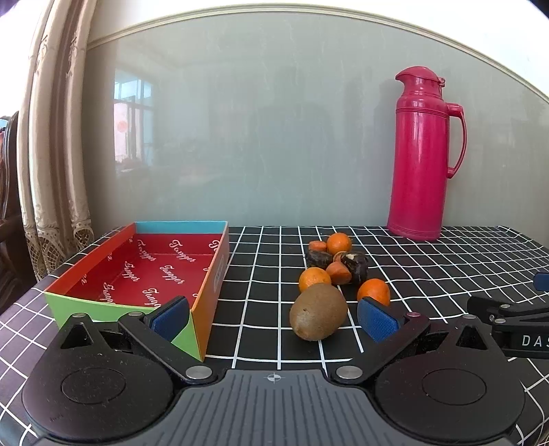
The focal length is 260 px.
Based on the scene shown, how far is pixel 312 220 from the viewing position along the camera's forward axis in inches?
24.04

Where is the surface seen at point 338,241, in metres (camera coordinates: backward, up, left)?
(-0.397, -0.009, -0.102)

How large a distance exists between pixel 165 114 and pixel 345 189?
47.5 cm

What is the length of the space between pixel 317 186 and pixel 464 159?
44.7 centimetres

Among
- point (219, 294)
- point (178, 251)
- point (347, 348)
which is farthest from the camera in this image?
point (178, 251)

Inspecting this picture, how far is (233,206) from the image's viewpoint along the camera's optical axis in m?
0.601

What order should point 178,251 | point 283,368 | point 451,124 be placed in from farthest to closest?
1. point 451,124
2. point 178,251
3. point 283,368

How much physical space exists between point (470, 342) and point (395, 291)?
26.1 cm

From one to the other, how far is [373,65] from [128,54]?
2.080ft

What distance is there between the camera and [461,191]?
1.891ft

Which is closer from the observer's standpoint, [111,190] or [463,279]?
[463,279]

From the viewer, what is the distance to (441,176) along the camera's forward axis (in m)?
0.456

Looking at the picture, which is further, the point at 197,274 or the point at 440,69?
the point at 440,69

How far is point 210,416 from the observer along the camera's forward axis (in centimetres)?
4.4

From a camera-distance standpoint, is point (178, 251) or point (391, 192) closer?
point (178, 251)

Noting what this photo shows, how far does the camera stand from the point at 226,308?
0.283 meters

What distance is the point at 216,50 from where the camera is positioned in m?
0.479

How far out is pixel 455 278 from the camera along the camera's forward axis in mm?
332

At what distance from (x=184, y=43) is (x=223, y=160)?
1.091 feet

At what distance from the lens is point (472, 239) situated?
495 millimetres

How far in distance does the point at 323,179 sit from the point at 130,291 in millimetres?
465

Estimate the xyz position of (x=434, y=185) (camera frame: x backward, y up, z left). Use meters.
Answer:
(-0.462, 0.109, -0.344)

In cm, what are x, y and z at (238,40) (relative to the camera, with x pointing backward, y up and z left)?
(-47.1, 46.3, 8.3)
